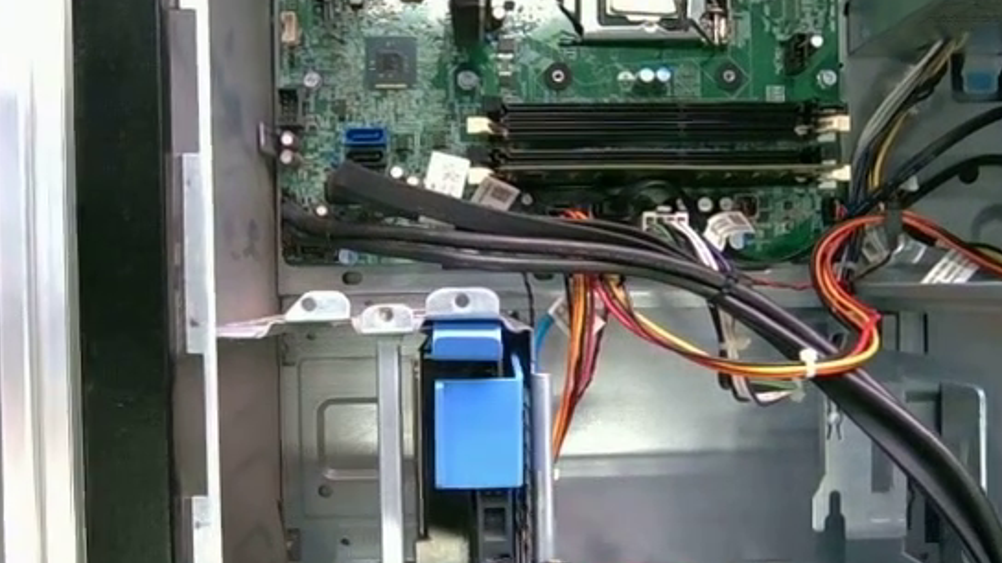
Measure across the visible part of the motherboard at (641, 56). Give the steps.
Physical size ≈ 24.3 cm
Edge pixels: (279, 56), (838, 56)
Size in the image = 838 - 279 = 559 px
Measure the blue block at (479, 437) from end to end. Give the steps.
Physical size ≈ 2.6 cm
Edge pixels: (479, 379), (479, 488)
Size in the image = 488 - 379 = 109 px
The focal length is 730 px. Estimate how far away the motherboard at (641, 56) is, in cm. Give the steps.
Distance = focal length * physical size / size in the image = 730 * 24.3 / 559 = 31.7 cm
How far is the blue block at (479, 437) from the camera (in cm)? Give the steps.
Distance = focal length * physical size / size in the image = 730 * 2.6 / 109 = 17.4 cm
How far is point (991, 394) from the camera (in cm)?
23.1
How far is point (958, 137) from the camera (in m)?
0.30
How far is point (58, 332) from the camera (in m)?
0.32
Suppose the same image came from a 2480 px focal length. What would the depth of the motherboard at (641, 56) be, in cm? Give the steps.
Distance = focal length * physical size / size in the image = 2480 * 24.3 / 559 = 107.8 cm
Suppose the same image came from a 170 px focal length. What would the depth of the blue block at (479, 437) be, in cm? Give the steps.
Distance = focal length * physical size / size in the image = 170 * 2.6 / 109 = 4.1 cm
